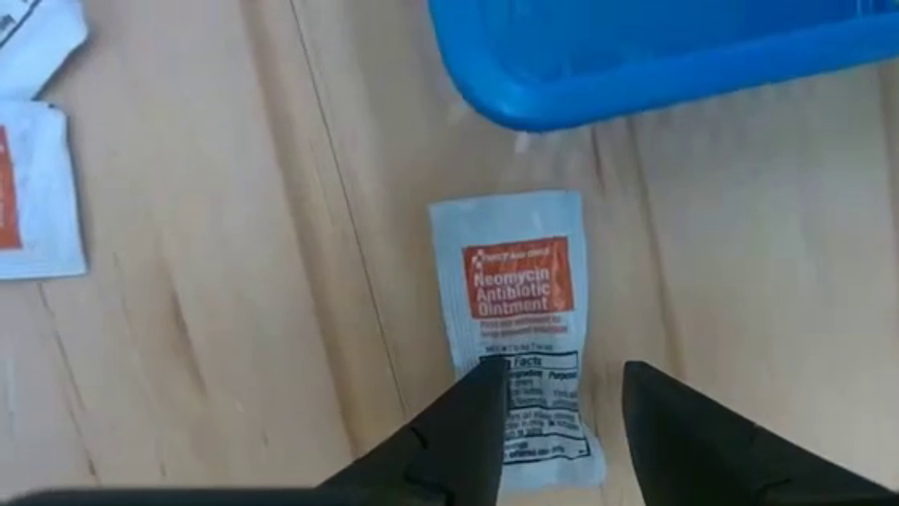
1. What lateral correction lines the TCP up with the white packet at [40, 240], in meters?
0.083 m to the left
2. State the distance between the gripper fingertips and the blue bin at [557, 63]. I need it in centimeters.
6.1 cm
